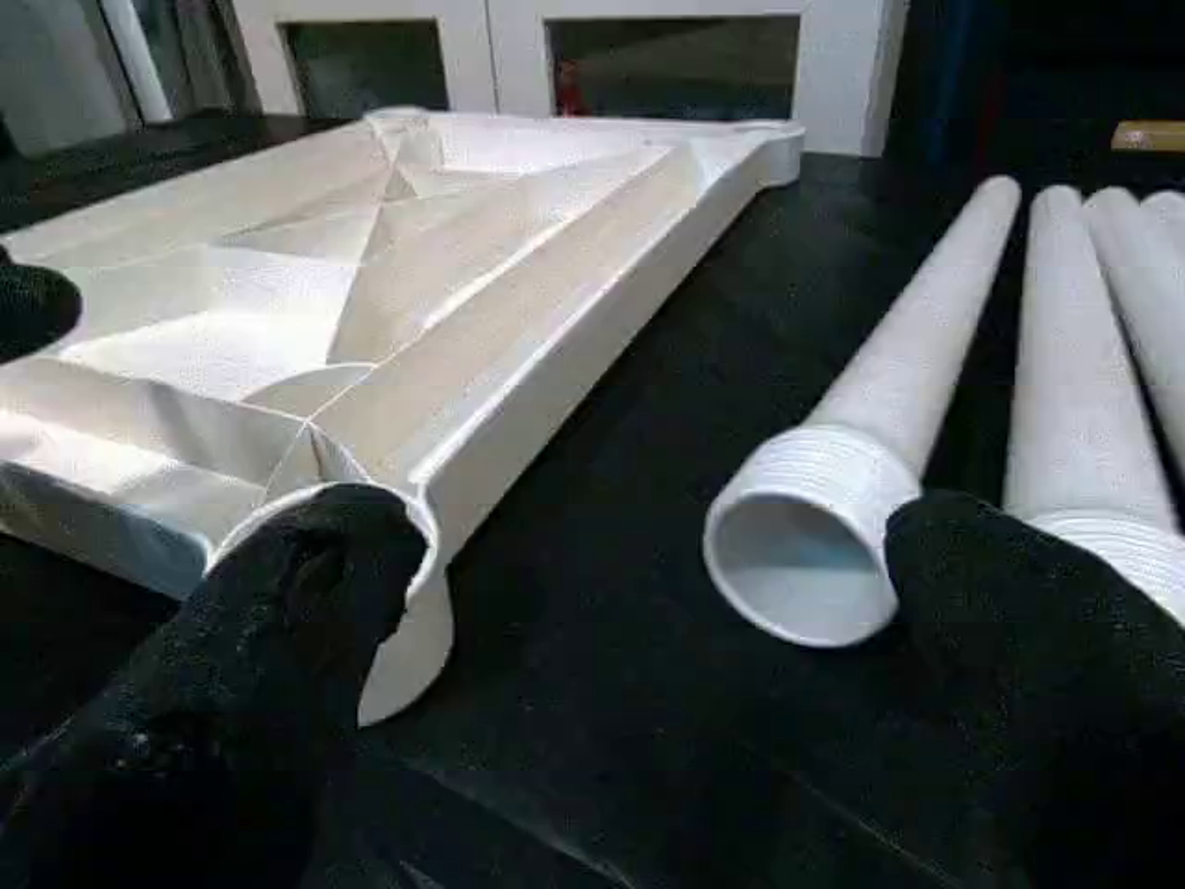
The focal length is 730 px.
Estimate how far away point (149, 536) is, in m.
0.200
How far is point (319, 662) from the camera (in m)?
0.072
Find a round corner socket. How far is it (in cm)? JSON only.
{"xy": [797, 523], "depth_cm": 20.9}
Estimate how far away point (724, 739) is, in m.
0.176
